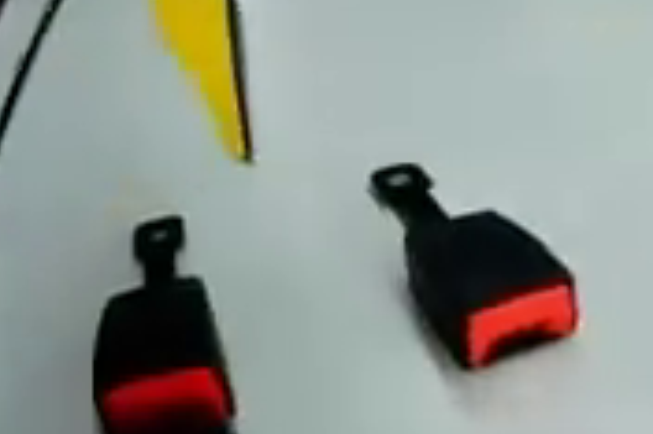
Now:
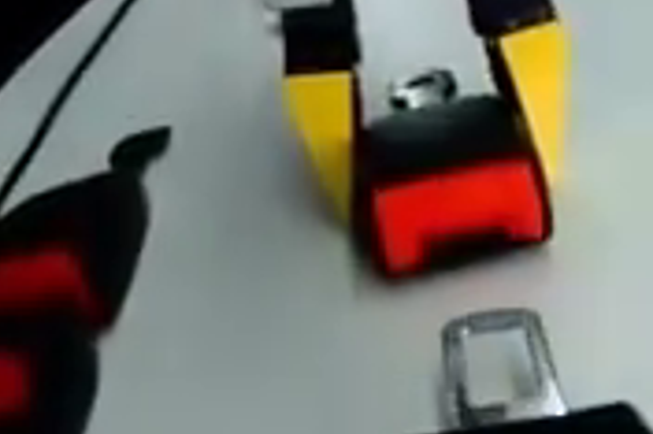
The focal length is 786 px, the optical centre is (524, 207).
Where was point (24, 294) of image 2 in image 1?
[167, 406]
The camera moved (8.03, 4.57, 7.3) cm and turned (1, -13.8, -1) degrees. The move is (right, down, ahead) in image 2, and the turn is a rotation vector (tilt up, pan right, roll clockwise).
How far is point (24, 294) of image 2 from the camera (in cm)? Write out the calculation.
Same point in image 1: (167, 406)
Lens distortion: too large to triangulate
Estimated depth ≈ 18.9 cm
